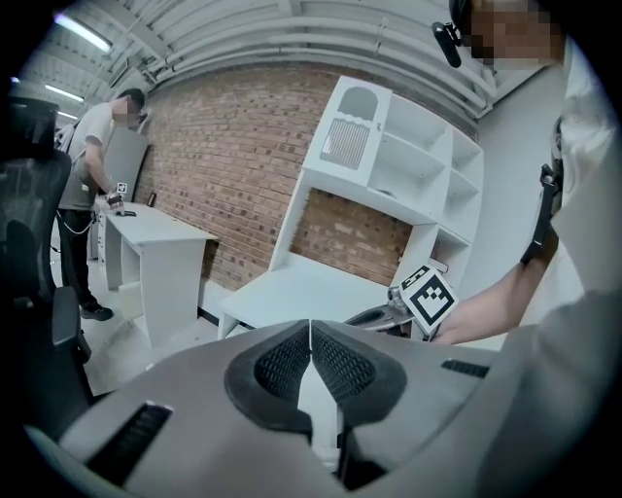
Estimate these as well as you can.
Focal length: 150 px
What depth does the camera see the spot at pixel (x=277, y=301) at in cm?

46.7 cm

Tell me the distance between the camera and the spot at pixel (x=337, y=197). Give it in cm.

91.3 cm

Please report the distance between the lens and the spot at pixel (x=268, y=369). Give it in cm.

6.2 cm

how far away is the spot at pixel (x=402, y=347) from the camera in this shot
Give it in cm.

6.3 cm

Camera distance of the spot at pixel (x=423, y=320) in cm?

15.4 cm

How far back from the lens is the spot at pixel (x=399, y=244) in cm?

89.9 cm

Let me know the depth of the spot at pixel (x=386, y=270). Give it in cm.

92.5 cm

